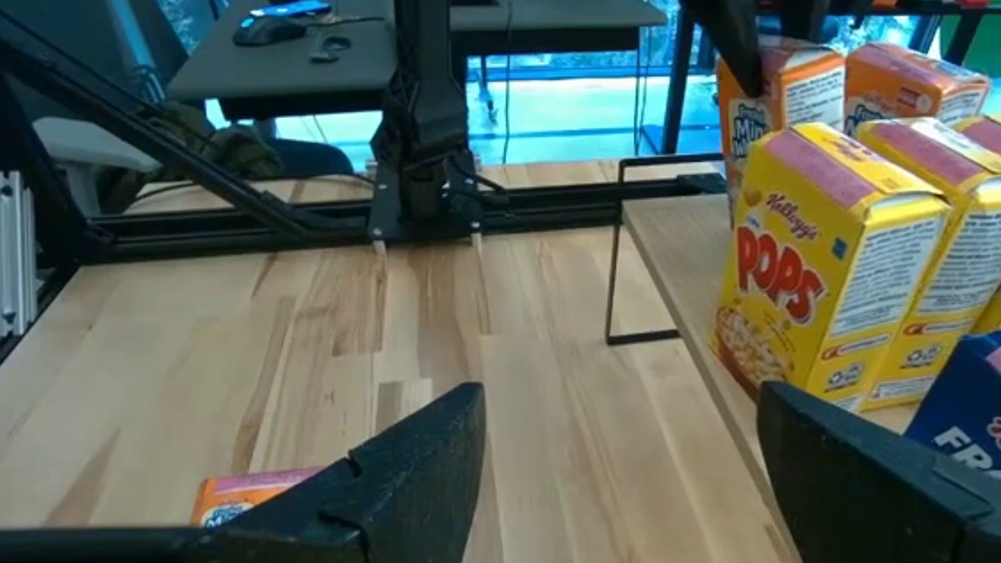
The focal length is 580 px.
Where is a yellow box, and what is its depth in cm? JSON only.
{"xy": [841, 218], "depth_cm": 21.0}
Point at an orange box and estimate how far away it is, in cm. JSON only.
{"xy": [802, 65], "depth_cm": 29.9}
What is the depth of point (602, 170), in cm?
80.7
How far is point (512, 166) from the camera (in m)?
0.807
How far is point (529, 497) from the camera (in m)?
0.411
